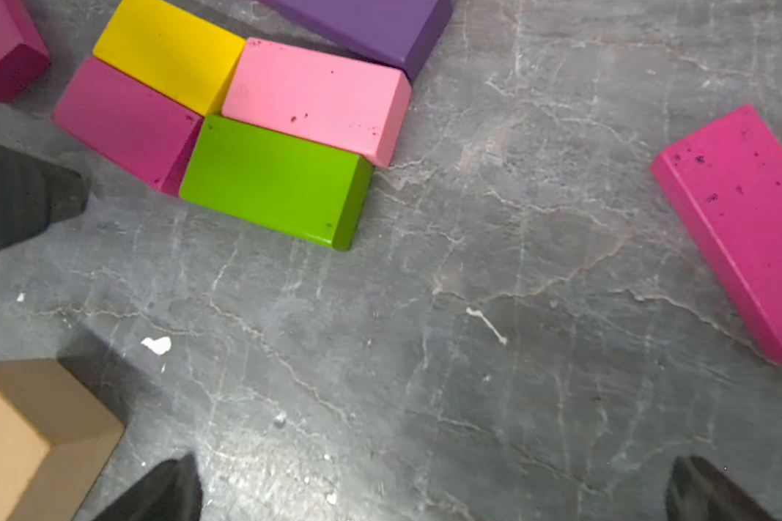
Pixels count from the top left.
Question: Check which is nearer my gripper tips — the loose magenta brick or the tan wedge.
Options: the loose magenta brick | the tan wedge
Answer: the loose magenta brick

